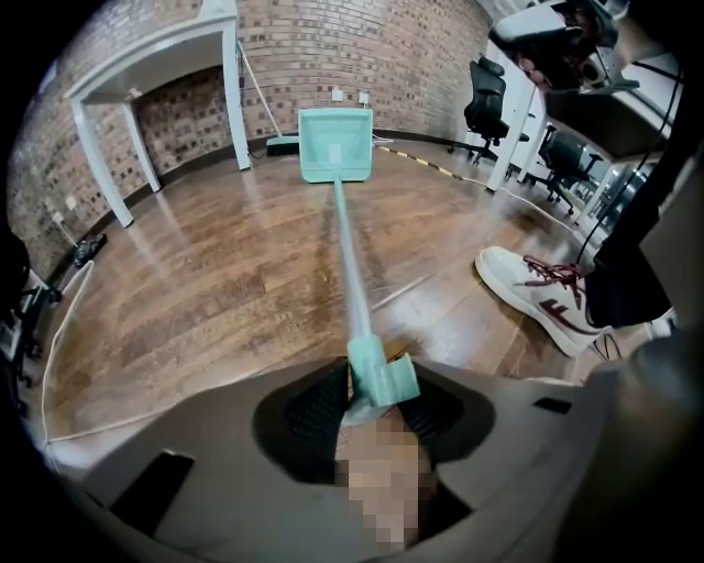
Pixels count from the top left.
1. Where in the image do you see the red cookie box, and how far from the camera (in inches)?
Not in frame.
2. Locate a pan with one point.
336,144
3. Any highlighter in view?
No.
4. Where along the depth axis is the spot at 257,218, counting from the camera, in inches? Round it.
Around 14 inches.
